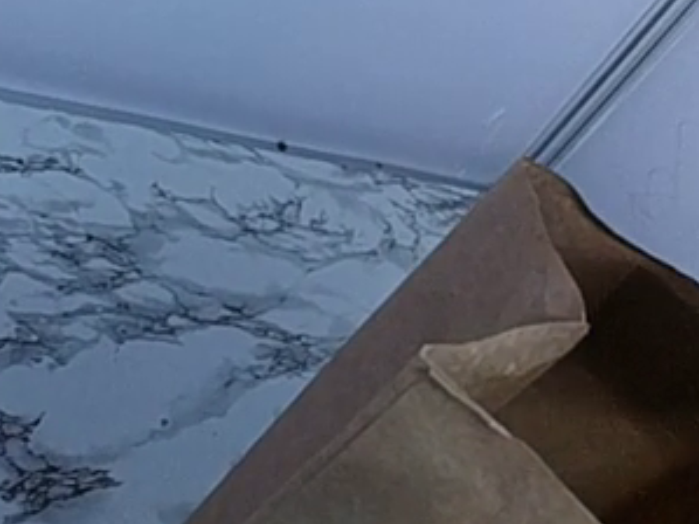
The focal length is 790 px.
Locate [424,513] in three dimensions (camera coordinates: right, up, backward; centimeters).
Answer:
(1.4, -5.0, -15.1)

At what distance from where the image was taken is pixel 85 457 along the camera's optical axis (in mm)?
419

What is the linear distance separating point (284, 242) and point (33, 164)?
0.708ft

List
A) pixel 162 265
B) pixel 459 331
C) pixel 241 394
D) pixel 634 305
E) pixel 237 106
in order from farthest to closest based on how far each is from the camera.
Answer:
pixel 237 106 > pixel 162 265 > pixel 241 394 > pixel 634 305 > pixel 459 331

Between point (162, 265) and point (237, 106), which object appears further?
point (237, 106)

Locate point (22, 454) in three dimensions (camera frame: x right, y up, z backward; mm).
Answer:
(-178, -106, -398)

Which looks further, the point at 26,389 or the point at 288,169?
the point at 288,169

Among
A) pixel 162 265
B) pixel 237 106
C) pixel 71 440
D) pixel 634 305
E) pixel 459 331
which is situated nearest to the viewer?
pixel 459 331

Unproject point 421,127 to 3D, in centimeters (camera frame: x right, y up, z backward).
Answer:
(7.9, 14.7, -85.4)

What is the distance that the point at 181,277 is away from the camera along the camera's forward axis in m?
0.562

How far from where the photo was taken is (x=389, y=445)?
14.9cm

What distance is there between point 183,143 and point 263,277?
147mm

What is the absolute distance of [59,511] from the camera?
0.388 m

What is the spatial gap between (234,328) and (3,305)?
167 mm

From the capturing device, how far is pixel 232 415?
1.647 feet

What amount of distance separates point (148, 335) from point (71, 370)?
66 mm

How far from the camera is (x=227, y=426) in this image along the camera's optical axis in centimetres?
49.2

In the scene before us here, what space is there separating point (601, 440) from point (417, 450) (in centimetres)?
13.3

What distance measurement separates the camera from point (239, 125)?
74.6 cm

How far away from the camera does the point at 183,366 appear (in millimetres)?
507

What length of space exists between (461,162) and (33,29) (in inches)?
20.97

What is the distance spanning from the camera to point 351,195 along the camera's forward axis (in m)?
0.766
